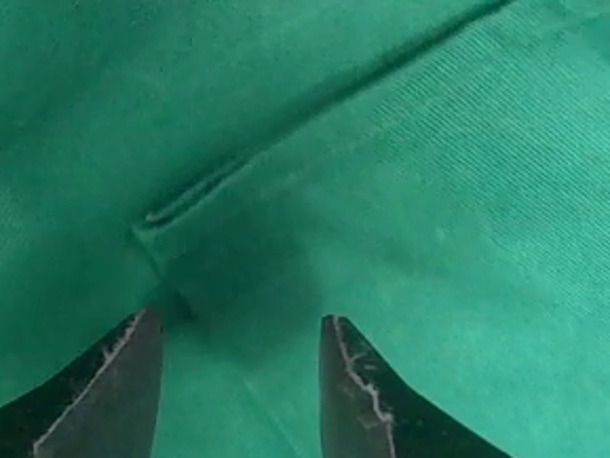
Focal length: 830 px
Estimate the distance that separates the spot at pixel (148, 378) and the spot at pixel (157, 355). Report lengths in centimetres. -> 0.7 centimetres
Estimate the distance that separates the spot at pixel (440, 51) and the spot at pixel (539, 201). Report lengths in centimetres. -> 3.9 centimetres
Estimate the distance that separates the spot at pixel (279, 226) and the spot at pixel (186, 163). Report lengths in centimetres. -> 2.2 centimetres
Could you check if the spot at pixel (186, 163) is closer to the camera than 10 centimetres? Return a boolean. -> false
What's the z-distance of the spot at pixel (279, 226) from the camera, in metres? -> 0.154 metres
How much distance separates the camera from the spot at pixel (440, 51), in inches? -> 5.6 inches
